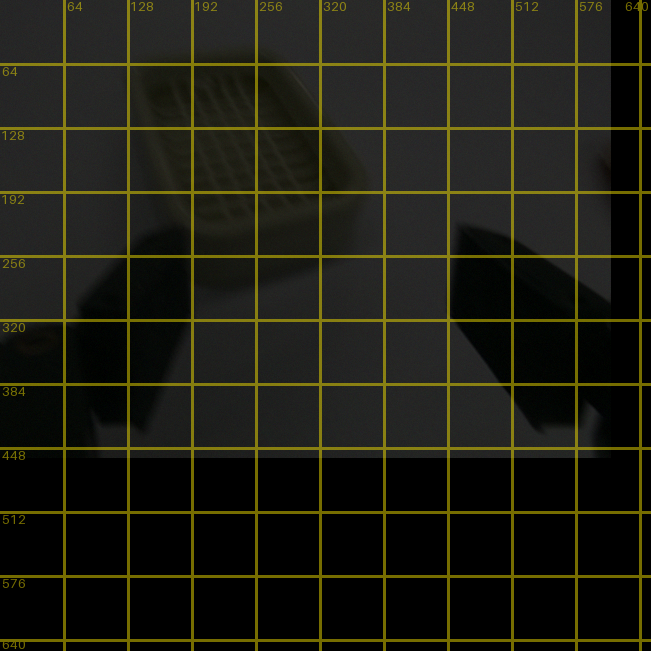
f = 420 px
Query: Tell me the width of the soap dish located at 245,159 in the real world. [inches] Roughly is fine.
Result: 3 inches.
